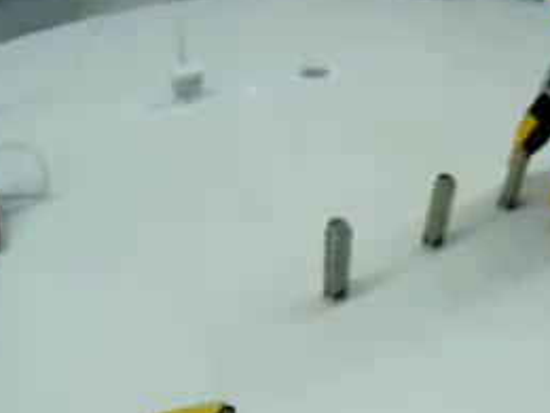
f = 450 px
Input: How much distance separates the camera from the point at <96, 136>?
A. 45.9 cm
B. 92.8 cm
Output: A
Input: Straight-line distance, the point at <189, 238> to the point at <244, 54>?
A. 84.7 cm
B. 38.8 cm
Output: B
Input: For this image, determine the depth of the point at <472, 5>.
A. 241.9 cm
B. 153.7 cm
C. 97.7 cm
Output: C
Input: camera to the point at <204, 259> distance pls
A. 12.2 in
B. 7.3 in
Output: A
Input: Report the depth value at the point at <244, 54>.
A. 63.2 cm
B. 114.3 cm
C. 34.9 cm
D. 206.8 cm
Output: A
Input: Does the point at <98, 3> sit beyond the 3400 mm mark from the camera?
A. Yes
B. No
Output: B
